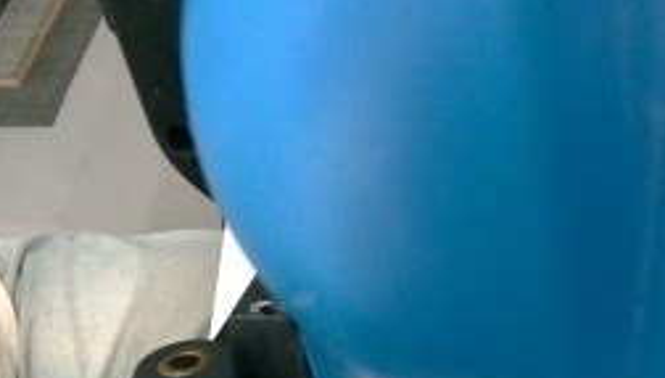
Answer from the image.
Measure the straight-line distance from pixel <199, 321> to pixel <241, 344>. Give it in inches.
15.1in

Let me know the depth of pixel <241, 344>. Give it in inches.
3.2in

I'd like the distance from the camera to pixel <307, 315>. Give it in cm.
5.7cm

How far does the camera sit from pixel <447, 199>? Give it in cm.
4.5cm

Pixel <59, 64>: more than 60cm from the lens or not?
Yes

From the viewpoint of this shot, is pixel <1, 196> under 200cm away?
Yes

